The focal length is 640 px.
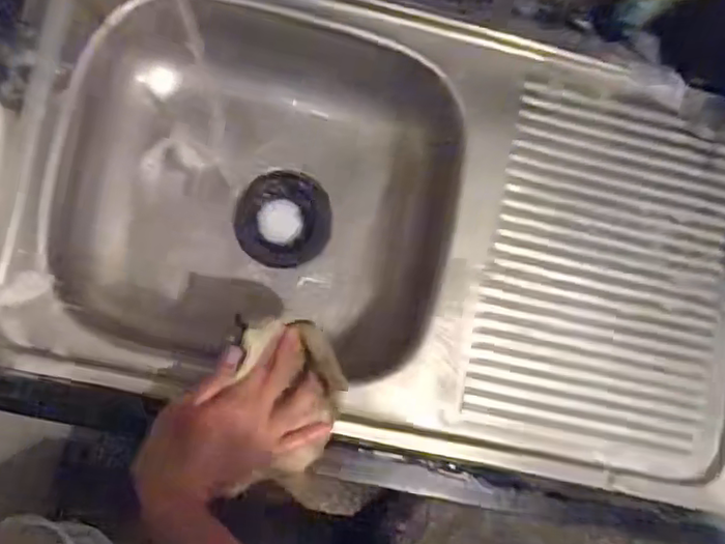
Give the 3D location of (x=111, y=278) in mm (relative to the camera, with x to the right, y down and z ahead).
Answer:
(-261, 6, 641)

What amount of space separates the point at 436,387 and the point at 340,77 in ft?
1.11

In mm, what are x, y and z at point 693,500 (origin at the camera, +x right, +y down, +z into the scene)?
(324, 228, 657)

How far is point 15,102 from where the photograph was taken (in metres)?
0.56

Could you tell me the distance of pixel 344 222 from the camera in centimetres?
71.6

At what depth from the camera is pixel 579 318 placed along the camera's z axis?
0.67m

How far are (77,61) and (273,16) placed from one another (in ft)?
0.67

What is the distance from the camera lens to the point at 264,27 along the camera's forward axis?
0.67 m

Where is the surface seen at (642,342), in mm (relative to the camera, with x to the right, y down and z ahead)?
(278, 72, 672)

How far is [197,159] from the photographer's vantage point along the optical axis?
0.69 m

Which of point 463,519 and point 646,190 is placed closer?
point 646,190

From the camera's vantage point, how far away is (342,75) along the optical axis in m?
0.69

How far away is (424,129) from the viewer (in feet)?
2.26

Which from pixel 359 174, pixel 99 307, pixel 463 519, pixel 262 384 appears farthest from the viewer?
pixel 463 519

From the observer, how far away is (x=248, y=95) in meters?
0.69

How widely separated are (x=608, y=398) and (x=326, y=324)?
0.978ft

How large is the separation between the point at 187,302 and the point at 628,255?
0.45 m

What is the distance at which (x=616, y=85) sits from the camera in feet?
2.17

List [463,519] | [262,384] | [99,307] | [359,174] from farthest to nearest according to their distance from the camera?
[463,519]
[359,174]
[99,307]
[262,384]

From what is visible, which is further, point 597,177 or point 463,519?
point 463,519

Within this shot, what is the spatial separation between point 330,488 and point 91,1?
1224mm

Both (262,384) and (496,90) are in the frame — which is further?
(496,90)

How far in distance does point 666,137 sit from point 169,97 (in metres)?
0.50
